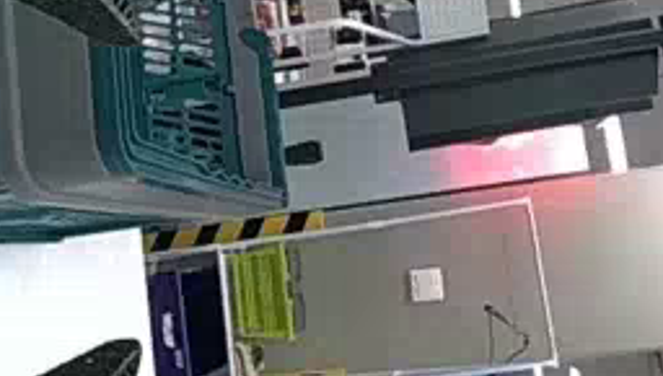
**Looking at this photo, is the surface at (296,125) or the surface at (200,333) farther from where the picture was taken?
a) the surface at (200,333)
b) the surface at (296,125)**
b

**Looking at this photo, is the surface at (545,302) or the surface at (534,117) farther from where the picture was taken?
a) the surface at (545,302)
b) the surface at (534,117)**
a

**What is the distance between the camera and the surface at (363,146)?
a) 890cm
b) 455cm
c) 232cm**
c

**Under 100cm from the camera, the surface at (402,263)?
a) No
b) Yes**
a

